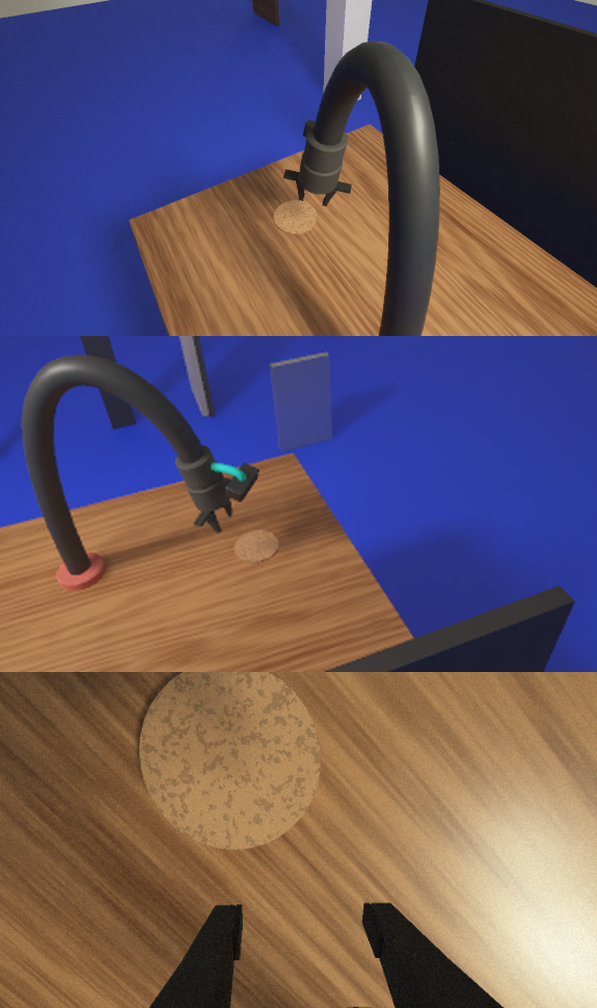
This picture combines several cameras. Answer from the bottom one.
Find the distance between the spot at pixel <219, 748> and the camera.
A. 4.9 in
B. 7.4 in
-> B
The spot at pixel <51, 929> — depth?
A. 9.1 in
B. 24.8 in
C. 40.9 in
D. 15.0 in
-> A
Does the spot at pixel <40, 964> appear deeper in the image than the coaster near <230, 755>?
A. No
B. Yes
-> B
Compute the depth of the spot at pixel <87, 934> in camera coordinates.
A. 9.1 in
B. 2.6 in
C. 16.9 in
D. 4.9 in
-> A
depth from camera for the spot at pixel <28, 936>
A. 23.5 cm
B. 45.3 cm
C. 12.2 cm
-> A
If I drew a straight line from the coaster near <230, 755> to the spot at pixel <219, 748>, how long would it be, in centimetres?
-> 0.7 cm
